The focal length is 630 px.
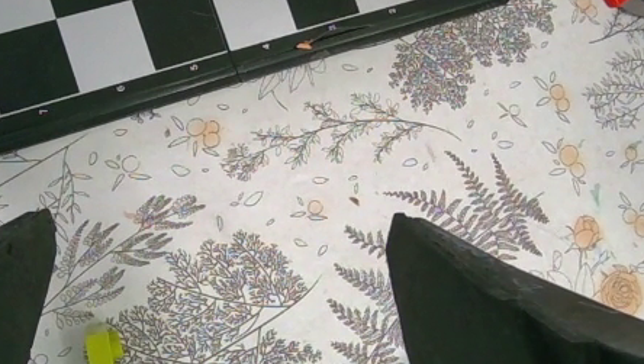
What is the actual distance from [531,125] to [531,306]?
293 millimetres

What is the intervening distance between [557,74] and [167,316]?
0.258 m

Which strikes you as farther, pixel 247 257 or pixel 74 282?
pixel 247 257

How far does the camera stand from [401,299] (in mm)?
145

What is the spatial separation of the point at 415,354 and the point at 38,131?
195 mm

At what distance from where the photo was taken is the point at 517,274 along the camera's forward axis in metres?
0.113

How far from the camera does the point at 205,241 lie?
296 mm

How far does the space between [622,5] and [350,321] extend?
257 mm

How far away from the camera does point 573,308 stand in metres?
0.096

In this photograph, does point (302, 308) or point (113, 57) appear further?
point (302, 308)

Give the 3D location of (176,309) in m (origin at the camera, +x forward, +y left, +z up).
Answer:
(0.288, 0.069, -0.060)

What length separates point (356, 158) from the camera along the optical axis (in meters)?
0.329

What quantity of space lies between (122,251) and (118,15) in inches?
4.30

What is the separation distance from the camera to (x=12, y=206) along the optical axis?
0.872ft

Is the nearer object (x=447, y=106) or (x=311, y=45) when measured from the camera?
(x=311, y=45)

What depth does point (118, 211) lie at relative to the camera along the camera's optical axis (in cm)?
28.3

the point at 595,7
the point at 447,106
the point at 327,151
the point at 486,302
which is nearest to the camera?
the point at 486,302

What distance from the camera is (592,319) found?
92mm

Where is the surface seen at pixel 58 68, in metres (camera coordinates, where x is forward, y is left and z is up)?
(0.260, 0.116, 0.050)

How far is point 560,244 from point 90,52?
0.886ft

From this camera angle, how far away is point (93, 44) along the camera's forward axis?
0.873 ft

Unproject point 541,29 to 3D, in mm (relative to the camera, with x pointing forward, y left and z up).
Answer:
(379, -125, 89)

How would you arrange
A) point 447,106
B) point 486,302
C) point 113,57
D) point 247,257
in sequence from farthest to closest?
point 447,106
point 247,257
point 113,57
point 486,302
